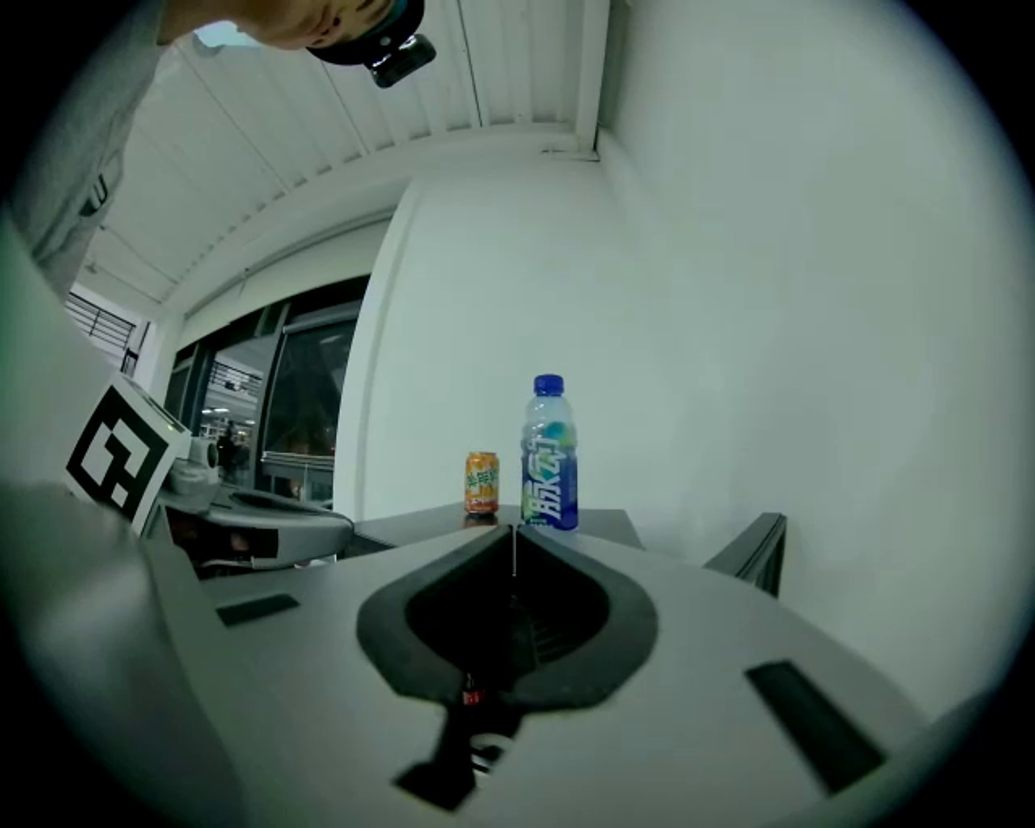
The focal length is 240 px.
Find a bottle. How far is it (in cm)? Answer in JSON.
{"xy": [552, 453], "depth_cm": 27.3}
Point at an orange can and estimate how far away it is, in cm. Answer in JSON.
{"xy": [479, 484], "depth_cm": 41.8}
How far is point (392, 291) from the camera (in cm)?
80.6
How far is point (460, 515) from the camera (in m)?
0.413
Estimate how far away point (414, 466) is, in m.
0.658
